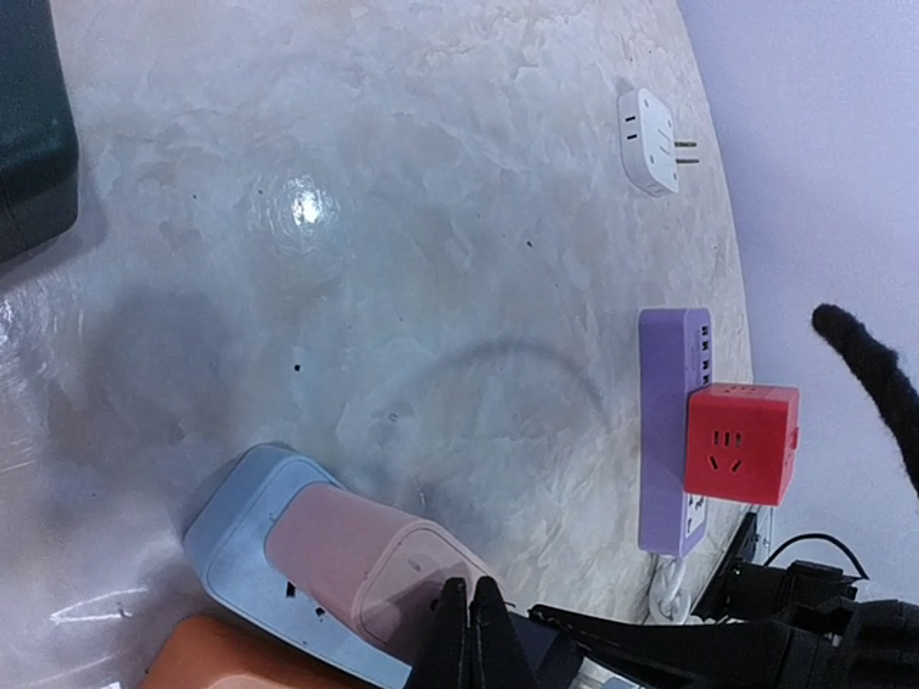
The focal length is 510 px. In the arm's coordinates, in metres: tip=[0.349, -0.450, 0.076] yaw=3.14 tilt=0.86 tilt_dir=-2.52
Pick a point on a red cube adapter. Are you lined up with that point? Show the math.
Red cube adapter: pixel (741, 429)
Spot straight below the gripper: (306, 512)
Gap right in the image ≈ 0.212 m
Gap up in the image ≈ 0.001 m
Image right, in the arm's axes = (cos(yaw), sin(yaw)) = (cos(3.14), sin(3.14)) = (-1.000, 0.002)
Image up, in the arm's axes = (-sin(yaw), cos(yaw)) = (-0.002, -1.000)
Move = gap right · image right + gap up · image up = 0.212 · (-1.000, 0.002) + 0.001 · (-0.002, -1.000) = (-0.212, -0.001) m
Target = tip + move = (0.349, -0.450) + (-0.212, -0.001) = (0.137, -0.451) m
Length of the move = √((-0.212)² + (-0.001)²) = 0.212 m
Lined up (within 0.02 m)? 0.212 ≥ 0.02, so no
